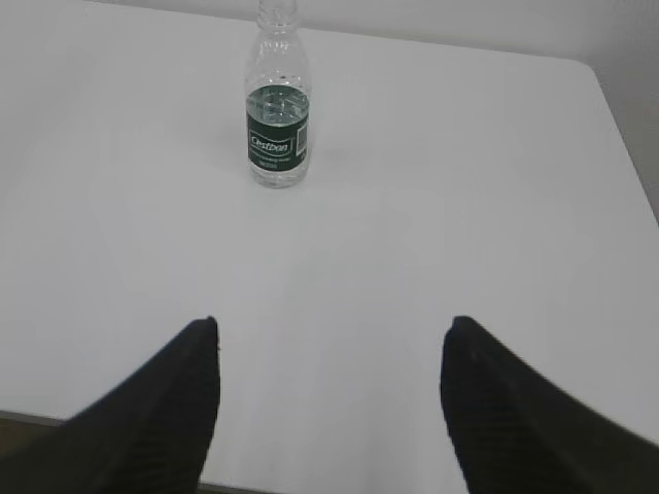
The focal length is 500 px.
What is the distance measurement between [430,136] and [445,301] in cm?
21.7

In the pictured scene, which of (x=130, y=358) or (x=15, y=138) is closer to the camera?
(x=130, y=358)

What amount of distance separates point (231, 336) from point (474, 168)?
0.309 meters

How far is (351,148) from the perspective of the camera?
53.7 cm

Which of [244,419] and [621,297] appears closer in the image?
[244,419]

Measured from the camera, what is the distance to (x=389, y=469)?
0.332 m

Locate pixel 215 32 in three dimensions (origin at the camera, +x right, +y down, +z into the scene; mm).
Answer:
(-151, -256, 658)

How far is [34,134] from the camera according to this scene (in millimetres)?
503

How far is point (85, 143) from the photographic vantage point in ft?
1.650

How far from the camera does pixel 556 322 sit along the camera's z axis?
41.9cm

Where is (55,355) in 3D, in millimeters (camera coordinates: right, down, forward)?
(-196, 89, 360)

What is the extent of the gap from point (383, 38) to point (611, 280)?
0.429 m

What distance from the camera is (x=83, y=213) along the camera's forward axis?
44.5 centimetres

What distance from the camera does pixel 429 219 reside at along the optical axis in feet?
1.576

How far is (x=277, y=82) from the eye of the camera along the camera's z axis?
416mm

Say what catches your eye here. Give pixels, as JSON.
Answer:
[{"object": "mineral water bottle", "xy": [277, 104]}]

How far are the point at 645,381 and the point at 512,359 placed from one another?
0.370 metres

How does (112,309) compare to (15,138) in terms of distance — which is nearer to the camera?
(112,309)
